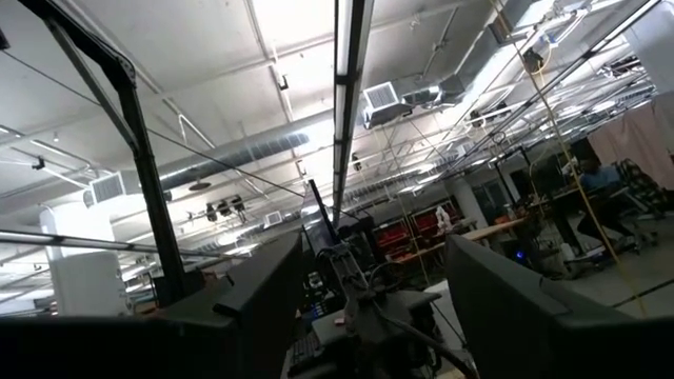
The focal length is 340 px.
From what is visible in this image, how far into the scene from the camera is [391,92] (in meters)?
3.660

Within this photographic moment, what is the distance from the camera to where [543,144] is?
490.9 cm

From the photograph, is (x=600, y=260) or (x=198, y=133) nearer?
(x=198, y=133)

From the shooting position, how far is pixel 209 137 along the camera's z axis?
3.665m

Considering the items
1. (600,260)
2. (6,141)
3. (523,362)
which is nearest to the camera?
(523,362)

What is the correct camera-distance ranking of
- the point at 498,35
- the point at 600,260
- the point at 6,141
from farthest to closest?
the point at 600,260, the point at 498,35, the point at 6,141

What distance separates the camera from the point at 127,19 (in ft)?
6.927

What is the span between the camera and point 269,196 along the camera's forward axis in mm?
5278

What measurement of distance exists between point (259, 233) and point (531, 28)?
4261 mm

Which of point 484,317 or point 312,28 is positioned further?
point 312,28

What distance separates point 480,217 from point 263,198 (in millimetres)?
3223

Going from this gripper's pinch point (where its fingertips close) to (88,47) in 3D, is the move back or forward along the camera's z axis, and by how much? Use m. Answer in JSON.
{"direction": "forward", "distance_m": 0.661}

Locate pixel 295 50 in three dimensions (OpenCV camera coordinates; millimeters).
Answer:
(-382, -1212, 2885)

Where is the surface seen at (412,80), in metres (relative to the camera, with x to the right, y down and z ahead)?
(0.805, -1.269, 3.840)

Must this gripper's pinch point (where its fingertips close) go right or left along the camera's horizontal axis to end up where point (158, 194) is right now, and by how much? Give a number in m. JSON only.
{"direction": "left", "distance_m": 0.451}

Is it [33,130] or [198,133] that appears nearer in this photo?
[33,130]

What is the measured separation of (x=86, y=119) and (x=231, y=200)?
2.394 m

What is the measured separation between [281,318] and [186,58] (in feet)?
9.641

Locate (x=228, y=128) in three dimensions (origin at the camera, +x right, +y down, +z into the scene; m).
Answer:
(-1.201, -0.688, 3.645)

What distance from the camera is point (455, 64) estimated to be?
393.8 cm

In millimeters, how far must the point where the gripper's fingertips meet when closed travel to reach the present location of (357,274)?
450

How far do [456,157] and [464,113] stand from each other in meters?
0.716

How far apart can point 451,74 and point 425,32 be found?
43.12 inches

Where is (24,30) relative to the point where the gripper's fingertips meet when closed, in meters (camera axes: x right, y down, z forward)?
(-1.883, -0.988, 1.907)

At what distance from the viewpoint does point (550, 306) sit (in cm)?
6.2

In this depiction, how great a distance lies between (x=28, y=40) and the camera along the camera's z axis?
2085 millimetres

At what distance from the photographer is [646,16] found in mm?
3532
